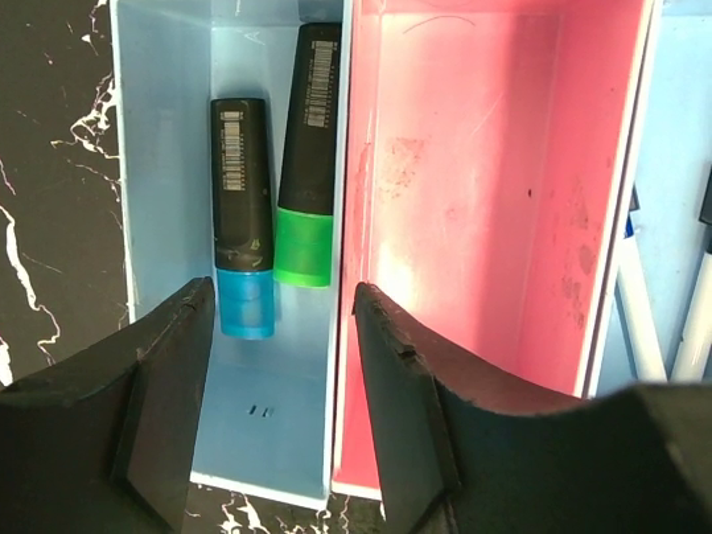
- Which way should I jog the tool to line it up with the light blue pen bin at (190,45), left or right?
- Left
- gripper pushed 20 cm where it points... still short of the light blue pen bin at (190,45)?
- No
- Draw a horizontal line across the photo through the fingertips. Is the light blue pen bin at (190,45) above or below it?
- Above
